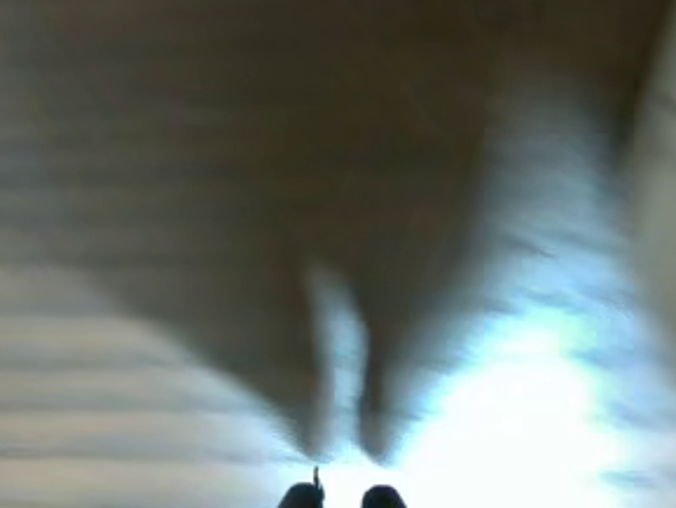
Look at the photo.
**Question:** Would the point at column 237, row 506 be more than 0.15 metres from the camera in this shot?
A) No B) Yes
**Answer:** A

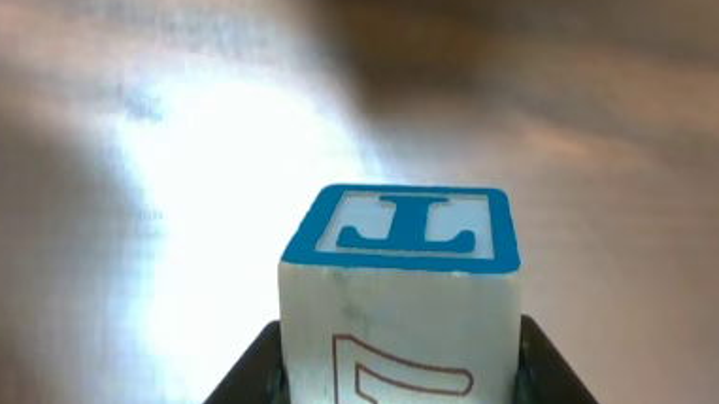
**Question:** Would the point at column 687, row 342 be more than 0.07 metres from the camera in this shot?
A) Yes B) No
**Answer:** A

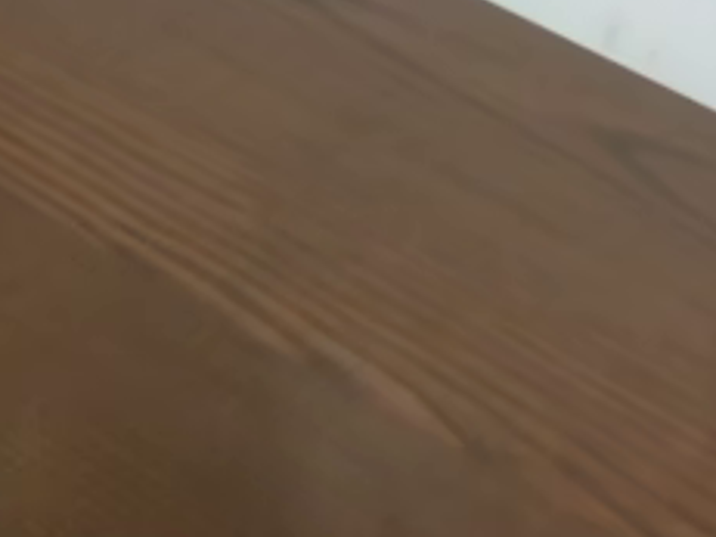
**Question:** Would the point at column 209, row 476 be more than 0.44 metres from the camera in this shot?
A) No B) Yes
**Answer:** A

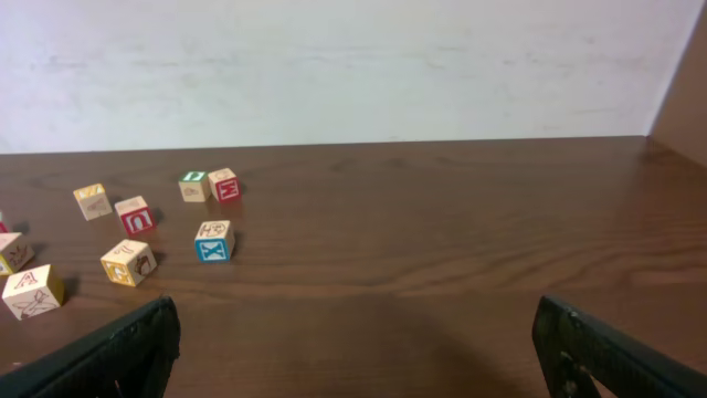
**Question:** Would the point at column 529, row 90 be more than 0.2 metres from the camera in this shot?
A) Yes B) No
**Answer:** A

